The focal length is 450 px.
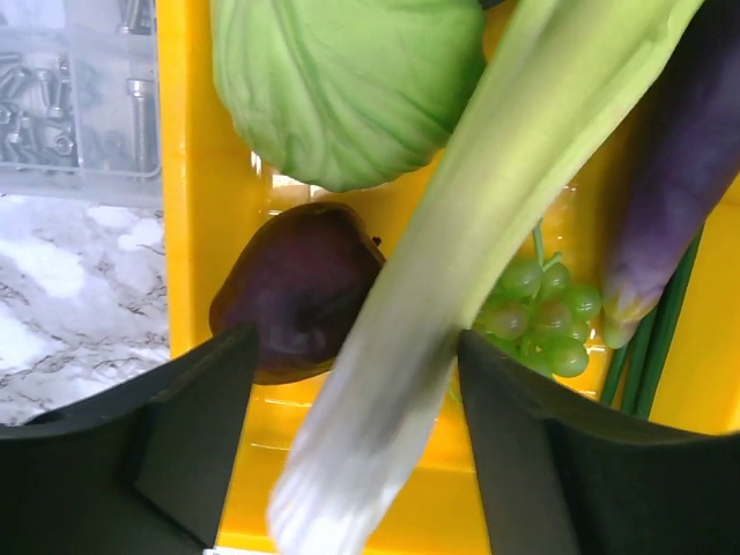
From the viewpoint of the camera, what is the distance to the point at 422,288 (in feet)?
0.440

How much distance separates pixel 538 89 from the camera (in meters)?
0.121

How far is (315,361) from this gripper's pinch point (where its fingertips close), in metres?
0.026

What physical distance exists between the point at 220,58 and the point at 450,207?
0.307 ft

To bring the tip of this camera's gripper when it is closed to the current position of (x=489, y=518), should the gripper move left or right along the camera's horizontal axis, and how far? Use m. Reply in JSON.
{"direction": "right", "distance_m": 0.035}

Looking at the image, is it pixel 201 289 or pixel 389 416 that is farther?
pixel 201 289

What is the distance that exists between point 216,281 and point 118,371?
11.8cm

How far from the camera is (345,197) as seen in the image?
0.228 m

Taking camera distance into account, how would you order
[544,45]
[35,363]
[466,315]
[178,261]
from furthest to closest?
[35,363] → [178,261] → [466,315] → [544,45]

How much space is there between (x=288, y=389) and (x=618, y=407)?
18.3cm

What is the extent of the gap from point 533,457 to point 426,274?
0.064 metres

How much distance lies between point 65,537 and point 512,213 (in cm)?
12.1

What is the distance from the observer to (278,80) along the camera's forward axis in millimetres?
141

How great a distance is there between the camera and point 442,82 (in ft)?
0.485

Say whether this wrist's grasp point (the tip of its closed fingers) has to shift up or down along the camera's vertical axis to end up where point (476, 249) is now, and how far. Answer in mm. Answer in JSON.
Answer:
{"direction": "up", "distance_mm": 29}

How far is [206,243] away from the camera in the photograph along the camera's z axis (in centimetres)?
19.1

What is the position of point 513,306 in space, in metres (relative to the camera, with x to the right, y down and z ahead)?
(0.063, 0.011, 0.202)

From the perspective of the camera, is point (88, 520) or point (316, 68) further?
point (316, 68)

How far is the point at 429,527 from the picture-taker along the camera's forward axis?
0.232 meters

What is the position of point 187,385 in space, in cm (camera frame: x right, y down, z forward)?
(-3.9, 2.2, 9.6)

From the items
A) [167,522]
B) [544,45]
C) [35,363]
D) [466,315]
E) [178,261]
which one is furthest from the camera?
[35,363]

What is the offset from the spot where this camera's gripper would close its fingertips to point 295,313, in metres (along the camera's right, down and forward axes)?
(-0.022, -0.008, 0.015)

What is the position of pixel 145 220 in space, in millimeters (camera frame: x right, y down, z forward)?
(-123, -34, 242)

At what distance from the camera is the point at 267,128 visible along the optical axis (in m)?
0.154

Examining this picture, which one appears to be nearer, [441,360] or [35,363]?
[441,360]

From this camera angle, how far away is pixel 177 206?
0.175 meters
